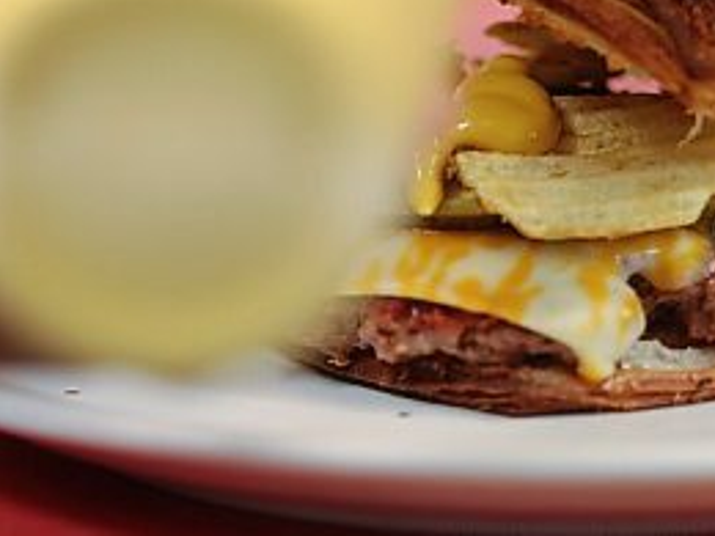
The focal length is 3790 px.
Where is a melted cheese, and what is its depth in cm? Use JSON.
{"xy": [537, 281], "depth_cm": 62.7}
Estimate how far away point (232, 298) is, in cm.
40.5
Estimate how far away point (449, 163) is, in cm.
63.7
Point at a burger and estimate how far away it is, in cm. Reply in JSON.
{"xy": [628, 171], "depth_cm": 63.6}
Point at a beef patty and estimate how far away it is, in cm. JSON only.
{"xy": [675, 317], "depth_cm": 64.0}
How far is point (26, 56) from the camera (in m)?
0.394
